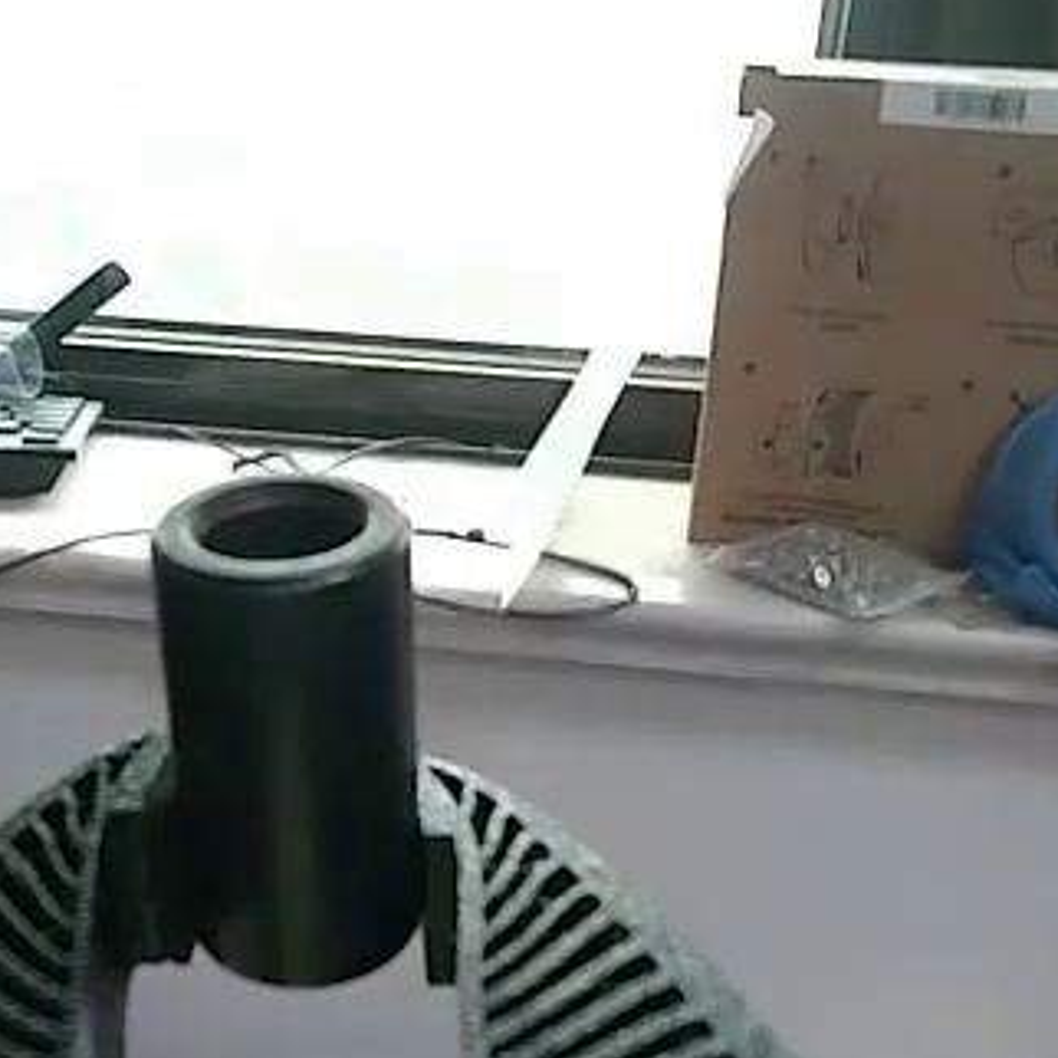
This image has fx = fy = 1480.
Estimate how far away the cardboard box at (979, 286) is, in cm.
54.3
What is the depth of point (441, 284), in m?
0.785
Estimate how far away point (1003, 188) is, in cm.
54.3
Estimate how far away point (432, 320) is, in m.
0.789
